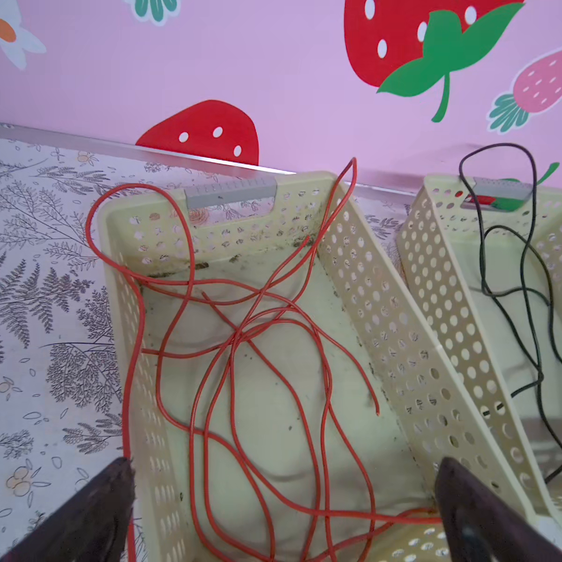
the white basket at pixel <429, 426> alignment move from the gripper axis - 0.118 metres to the right / 0.115 metres down
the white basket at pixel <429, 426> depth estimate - 0.254 metres
